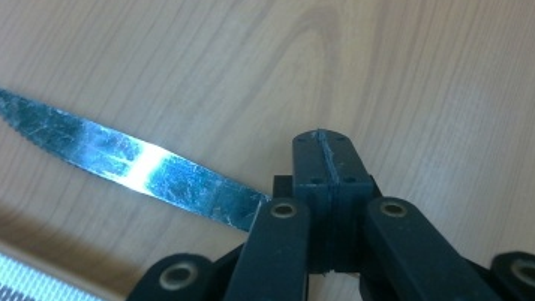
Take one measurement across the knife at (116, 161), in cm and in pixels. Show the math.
Physical size ~ 1.6 cm
Opposite edges: (109, 179), (127, 135)
Size in pixels = sqrt((127 - 109)**2 + (179 - 135)**2) = 48 px
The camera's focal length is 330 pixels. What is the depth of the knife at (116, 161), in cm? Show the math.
Depth = focal length * physical size / size in pixels = 330 * 1.6 / 48 = 11.0 cm
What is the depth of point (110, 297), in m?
0.101
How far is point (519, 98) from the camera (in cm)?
13.0
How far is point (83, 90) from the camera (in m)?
0.117
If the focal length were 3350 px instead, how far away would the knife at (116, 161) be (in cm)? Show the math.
Depth = focal length * physical size / size in pixels = 3350 * 1.6 / 48 = 111.7 cm
